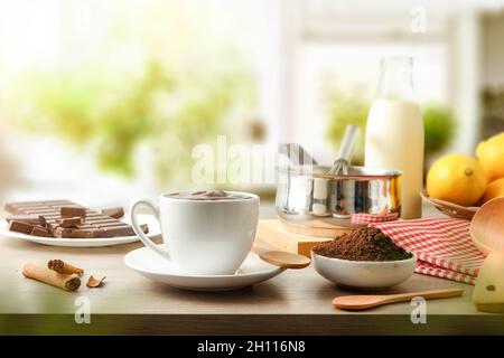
Question: What's the span of the hot chocolate in cup along its longest direction? Tell me briefly.
Answer: It comes to about 12.1 cm.

Question: Teleop here, how wide is the hot chocolate in cup so I can set the jaws? Tell me briefly.
Answer: Probably around 8.3 cm.

Question: need width of the glass milk bottle
Tell me briefly.
Answer: 7.7 cm or so.

Question: How long is the glass milk bottle, as best you can tell? Tell me briefly.
Answer: I make the glass milk bottle about 22.2 cm.

Question: Which is closer: the hot chocolate in cup, the glass milk bottle? Tell me briefly.
Answer: I'd say the hot chocolate in cup.

Question: I need the length of the white plate at pixel column 198, row 282. Tell me briefly.
Answer: My estimate is 15.4 cm.

